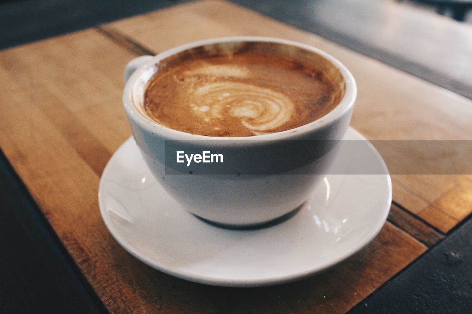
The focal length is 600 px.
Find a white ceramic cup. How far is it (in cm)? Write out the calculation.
Location: (243, 184)
Endpoints: (132, 131), (328, 165)
Apparent span = √((328 − 132)² + (165 − 131)²) = 199 px
True span ≈ 9.2 cm
Depth = focal length × true span / apparent span = 600 × 9.2 / 199 = 27.7 cm
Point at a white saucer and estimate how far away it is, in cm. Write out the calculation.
Location: (239, 251)
Endpoints: (105, 222), (379, 229)
Apparent span = √((379 − 105)² + (229 − 222)²) = 274 px
True span ≈ 13.4 cm
Depth = focal length × true span / apparent span = 600 × 13.4 / 274 = 29.3 cm
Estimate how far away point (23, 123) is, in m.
0.394
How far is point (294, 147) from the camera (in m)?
0.262
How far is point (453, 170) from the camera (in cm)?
33.7
